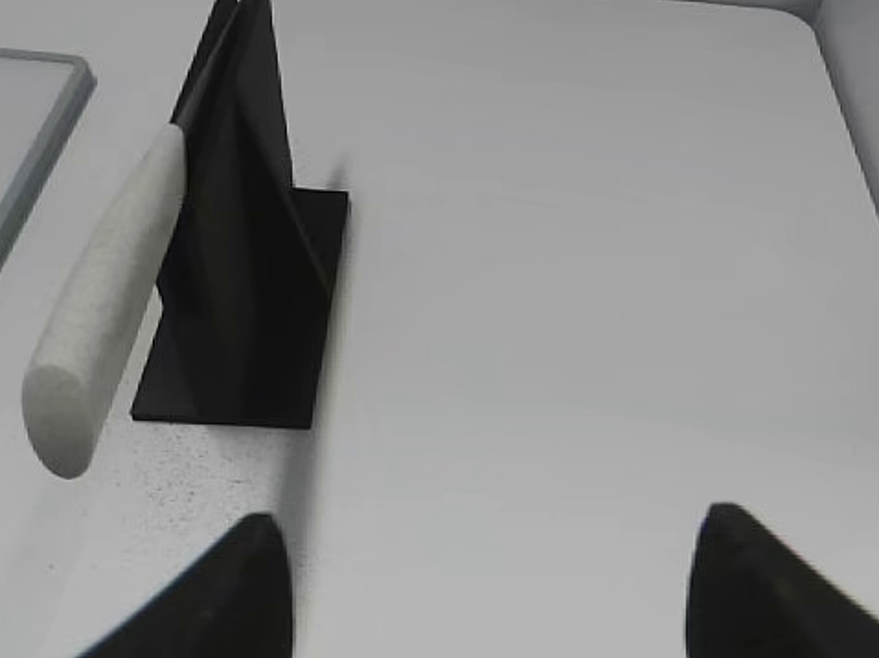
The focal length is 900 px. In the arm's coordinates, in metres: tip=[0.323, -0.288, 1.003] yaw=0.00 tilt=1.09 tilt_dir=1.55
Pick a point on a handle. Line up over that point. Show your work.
Handle: at (83, 350)
Going straight down, the gripper lands: below the picture
Gap right in the picture ≈ -0.105 m
Gap up in the picture ≈ 0.106 m
Picture right, in the arm's axes = (cos(yaw), sin(yaw)) = (cos(0.00), sin(0.00)) = (1.000, 0.000)
Picture up, in the arm's axes = (-sin(yaw), cos(yaw)) = (0.000, 1.000)
Move = gap right × picture right + gap up × picture up = -0.105 × (1.000, 0.000) + 0.106 × (0.000, 1.000) = (-0.105, 0.106) m
Goal = tip + move = (0.323, -0.288) + (-0.105, 0.106) = (0.218, -0.182) m
Distance to move = √((-0.105)² + 0.106²) = 0.149 m
Lined up already (within 0.02 m)? 0.149 ≥ 0.02, so no
